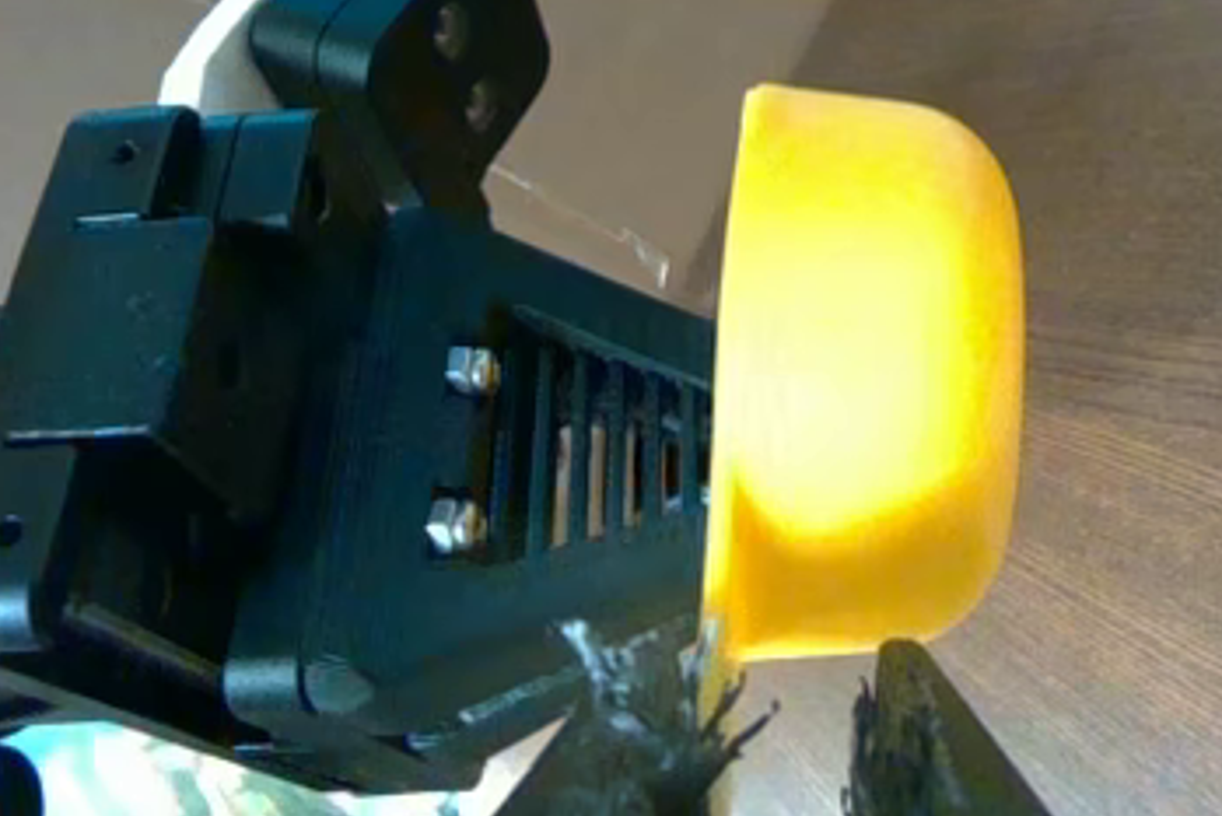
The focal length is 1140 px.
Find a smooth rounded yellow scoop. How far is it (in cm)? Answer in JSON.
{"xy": [870, 299], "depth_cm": 11.5}
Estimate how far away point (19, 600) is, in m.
0.10
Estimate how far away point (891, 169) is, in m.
0.12
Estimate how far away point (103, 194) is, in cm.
12.3
